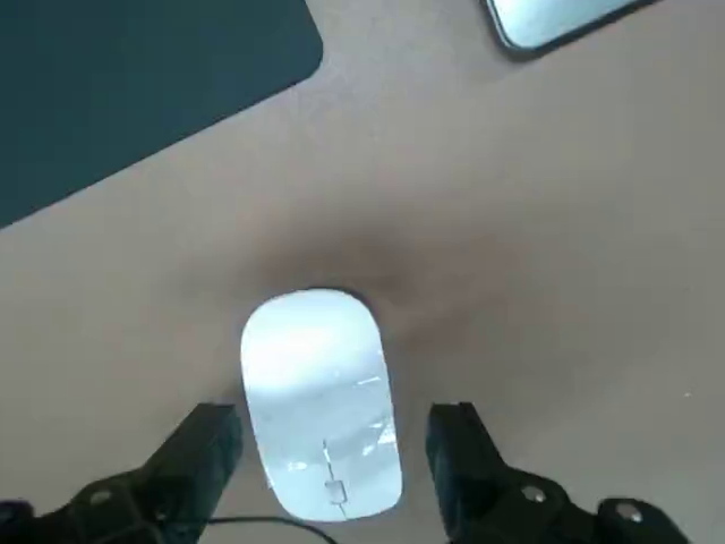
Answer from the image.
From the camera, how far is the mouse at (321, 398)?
0.176 metres
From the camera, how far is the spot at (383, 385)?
0.175 metres
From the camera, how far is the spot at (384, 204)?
0.175 metres
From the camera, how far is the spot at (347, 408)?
0.177 metres
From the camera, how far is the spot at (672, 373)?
0.190 metres
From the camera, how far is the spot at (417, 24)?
0.159 metres
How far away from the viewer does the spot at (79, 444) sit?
0.207 metres
